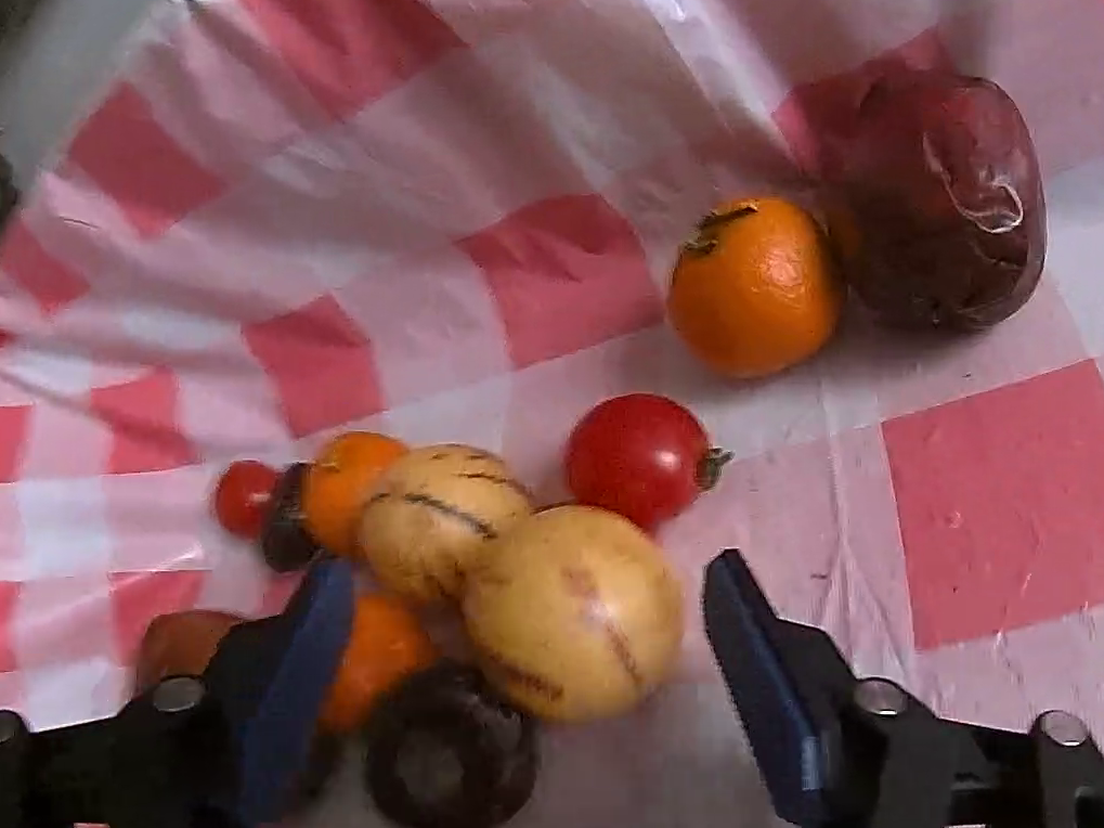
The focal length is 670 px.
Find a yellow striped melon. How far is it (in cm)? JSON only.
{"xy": [575, 610], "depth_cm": 11.7}
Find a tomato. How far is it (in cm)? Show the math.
Position in the image: (639, 458)
Endpoints: (590, 410), (684, 512)
Size in the image = √((684 - 590)² + (512 - 410)²) = 139 px
Real size ≈ 3.2 cm
Distance = focal length · real size / size in the image = 670 · 3.2 / 139 = 15.4 cm
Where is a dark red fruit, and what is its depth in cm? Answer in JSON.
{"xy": [942, 197], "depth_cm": 11.1}
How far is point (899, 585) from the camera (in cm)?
11.6
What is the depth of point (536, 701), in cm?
11.8
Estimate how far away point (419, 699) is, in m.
0.132
